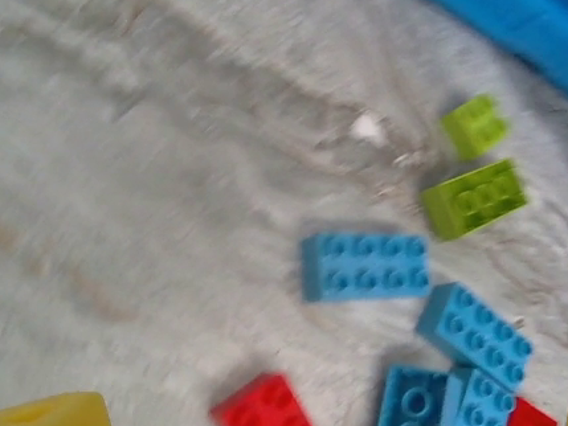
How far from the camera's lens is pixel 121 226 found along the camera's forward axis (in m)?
0.226

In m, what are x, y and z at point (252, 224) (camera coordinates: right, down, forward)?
(-0.015, 0.005, 0.251)

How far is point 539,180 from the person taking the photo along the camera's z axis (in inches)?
13.67

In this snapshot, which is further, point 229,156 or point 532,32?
point 532,32

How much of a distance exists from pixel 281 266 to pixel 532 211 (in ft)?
0.627

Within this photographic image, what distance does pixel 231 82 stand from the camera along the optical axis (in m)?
0.265

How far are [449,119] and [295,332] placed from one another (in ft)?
0.528

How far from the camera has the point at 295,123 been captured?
27.5cm

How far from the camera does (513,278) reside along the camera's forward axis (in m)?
0.314

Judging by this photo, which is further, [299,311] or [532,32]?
[532,32]

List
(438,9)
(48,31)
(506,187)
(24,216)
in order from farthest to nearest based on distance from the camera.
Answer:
1. (438,9)
2. (506,187)
3. (48,31)
4. (24,216)

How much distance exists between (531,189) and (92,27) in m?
0.282

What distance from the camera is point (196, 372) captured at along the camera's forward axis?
0.223m

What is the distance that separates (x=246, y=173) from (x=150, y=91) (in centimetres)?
5.8

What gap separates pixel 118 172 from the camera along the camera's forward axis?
0.231 metres

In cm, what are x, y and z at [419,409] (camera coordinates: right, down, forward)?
(6.4, 9.3, 23.8)

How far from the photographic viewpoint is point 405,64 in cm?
32.0
